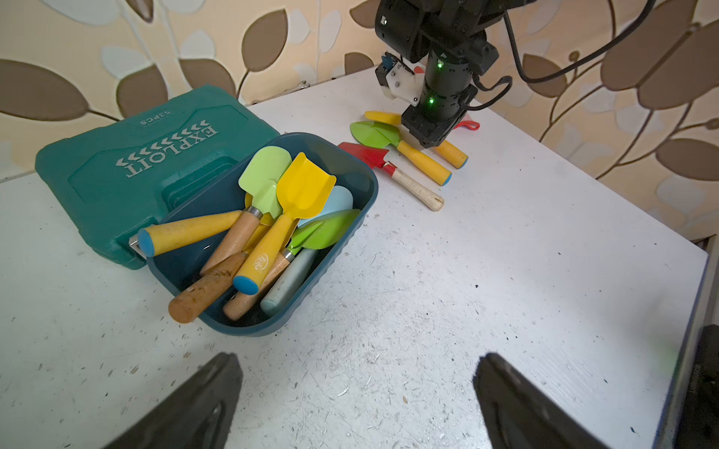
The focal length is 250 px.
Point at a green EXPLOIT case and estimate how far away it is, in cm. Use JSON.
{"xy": [121, 173], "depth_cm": 29.6}
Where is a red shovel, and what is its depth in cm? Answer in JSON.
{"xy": [370, 155], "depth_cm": 41.5}
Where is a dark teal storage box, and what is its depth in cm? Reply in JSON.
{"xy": [176, 267], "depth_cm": 26.3}
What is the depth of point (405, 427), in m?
0.244
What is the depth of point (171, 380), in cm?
24.1
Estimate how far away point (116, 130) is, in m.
0.331
